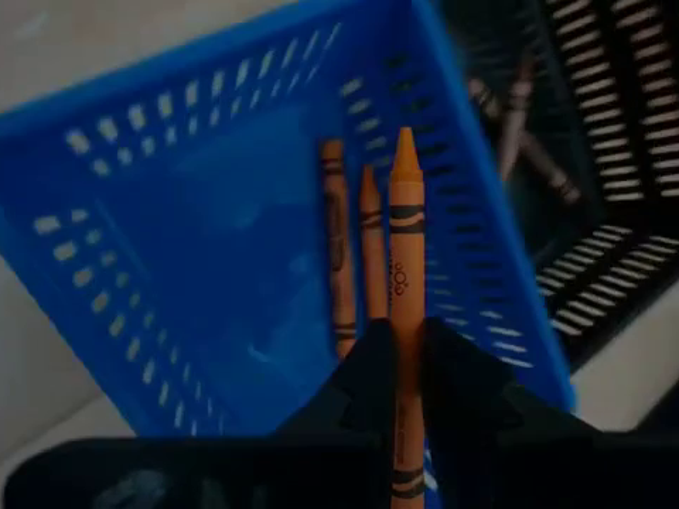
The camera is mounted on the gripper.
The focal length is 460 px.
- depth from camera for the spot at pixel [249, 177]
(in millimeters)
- around 166 mm
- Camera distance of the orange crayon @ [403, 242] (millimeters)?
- around 96 mm
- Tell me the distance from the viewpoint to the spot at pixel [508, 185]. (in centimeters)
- around 20.6 cm
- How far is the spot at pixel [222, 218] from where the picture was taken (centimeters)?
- around 16.4 cm
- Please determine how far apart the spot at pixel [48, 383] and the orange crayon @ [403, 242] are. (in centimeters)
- around 13.0 cm
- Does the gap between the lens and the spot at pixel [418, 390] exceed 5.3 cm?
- yes
